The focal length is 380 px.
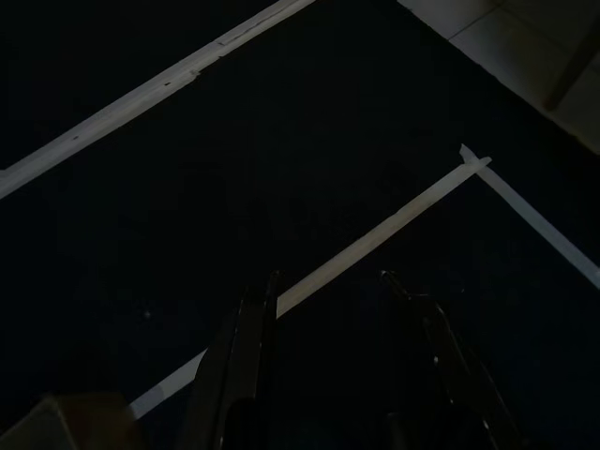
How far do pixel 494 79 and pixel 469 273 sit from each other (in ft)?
1.358

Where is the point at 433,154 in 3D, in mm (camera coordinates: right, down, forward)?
(235, -124, 683)

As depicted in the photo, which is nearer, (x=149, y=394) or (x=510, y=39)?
(x=149, y=394)

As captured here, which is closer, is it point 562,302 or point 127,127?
point 562,302

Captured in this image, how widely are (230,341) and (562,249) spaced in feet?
2.189

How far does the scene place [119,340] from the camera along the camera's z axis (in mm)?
594

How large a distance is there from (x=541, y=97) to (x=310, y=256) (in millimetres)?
601

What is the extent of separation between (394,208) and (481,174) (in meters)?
0.165

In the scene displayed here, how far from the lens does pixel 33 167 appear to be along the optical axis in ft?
2.471

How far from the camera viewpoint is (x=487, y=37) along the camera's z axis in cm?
86.6

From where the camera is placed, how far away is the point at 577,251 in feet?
1.940

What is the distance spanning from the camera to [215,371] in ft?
0.231

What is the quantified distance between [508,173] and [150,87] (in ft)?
2.361

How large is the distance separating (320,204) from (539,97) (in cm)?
53.3

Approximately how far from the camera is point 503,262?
594 millimetres

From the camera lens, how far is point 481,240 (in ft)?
2.007

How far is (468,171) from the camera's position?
661mm

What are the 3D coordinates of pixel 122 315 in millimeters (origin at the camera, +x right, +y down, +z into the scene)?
(-288, 148, 608)

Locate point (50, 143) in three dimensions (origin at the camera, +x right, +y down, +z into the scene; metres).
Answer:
(-0.513, -0.161, 0.772)

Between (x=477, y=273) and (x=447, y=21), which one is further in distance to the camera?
(x=447, y=21)

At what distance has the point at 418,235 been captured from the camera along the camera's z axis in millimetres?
624
